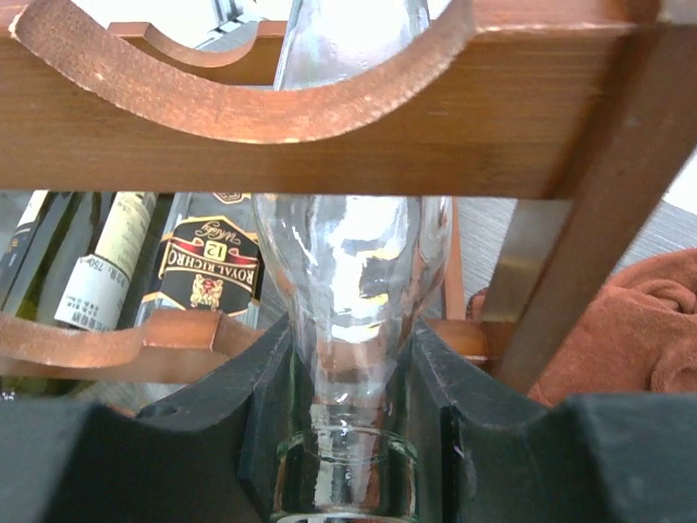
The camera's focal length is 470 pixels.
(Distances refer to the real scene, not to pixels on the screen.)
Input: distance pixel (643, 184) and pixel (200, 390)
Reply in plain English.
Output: A string stretched from pixel (643, 184) to pixel (200, 390) would measure 0.086 m.
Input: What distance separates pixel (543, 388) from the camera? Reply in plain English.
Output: In camera coordinates, pixel (543, 388) has a depth of 0.258 m.
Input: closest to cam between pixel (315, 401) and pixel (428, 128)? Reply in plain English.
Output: Between pixel (428, 128) and pixel (315, 401), the nearer to the camera turns out to be pixel (428, 128).
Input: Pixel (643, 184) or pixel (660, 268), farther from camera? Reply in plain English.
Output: Of pixel (643, 184) and pixel (660, 268), the more remote from the camera is pixel (660, 268).
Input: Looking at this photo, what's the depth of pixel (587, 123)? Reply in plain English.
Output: The range from the camera to pixel (587, 123) is 0.077 m.
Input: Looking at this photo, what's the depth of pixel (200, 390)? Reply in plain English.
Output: Pixel (200, 390) sits 0.086 m from the camera.
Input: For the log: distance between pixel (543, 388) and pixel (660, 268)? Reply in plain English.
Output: The real-world distance between pixel (543, 388) and pixel (660, 268) is approximately 0.136 m.
